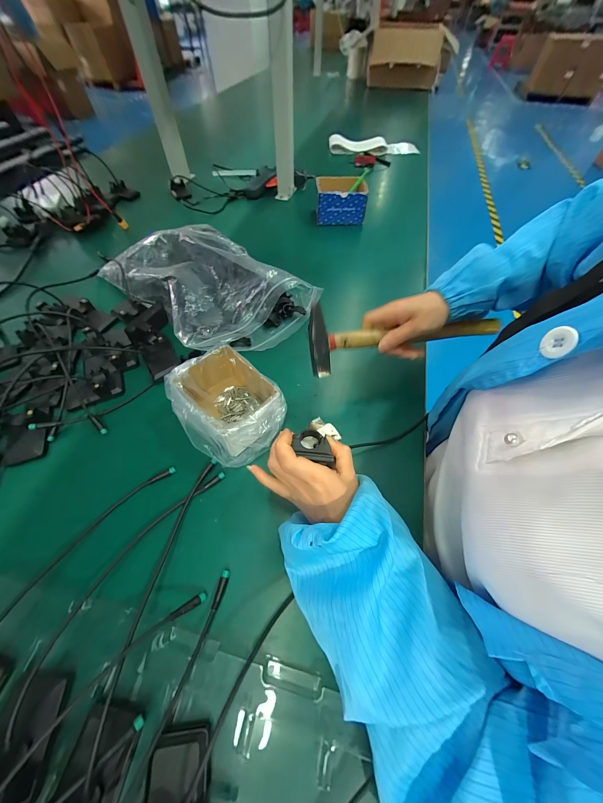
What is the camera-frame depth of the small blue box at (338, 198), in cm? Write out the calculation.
Edges: (317, 200), (367, 200)
True size parallel to the image plane ≈ 13.2 cm
Size in the image = 367 - 317 = 50 px
Focal length ≈ 260 px
Depth = focal length · true size / size in the image = 260 · 13.2 / 50 = 68.6 cm
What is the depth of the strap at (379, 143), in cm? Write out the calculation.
Edges: (328, 143), (416, 147)
True size parallel to the image plane ≈ 34.1 cm
Size in the image = √((416 - 328)² + (147 - 143)²) = 88 px
Depth = focal length · true size / size in the image = 260 · 34.1 / 88 = 100.8 cm
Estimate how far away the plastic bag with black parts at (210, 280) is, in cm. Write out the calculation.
Edges: (128, 248), (287, 338)
True size parallel to the image plane ≈ 35.3 cm
Size in the image = √((287 - 128)² + (338 - 248)²) = 183 px
Depth = focal length · true size / size in the image = 260 · 35.3 / 183 = 50.2 cm
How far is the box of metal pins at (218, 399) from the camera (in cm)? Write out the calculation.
Edges: (185, 361), (263, 452)
True size parallel to the image plane ≈ 16.4 cm
Size in the image = √((263 - 185)² + (452 - 361)²) = 120 px
Depth = focal length · true size / size in the image = 260 · 16.4 / 120 = 35.5 cm
